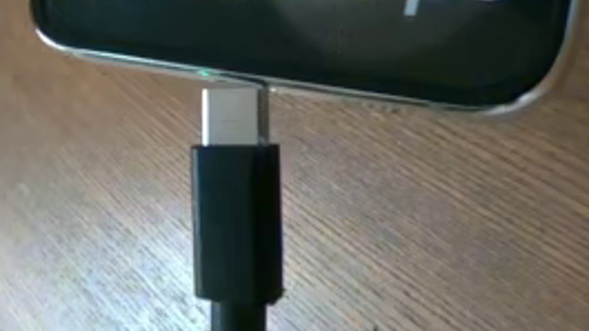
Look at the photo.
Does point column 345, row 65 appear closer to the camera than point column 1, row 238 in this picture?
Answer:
yes
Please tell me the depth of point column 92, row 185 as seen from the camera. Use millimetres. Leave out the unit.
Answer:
279
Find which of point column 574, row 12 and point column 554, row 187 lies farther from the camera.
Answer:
point column 554, row 187
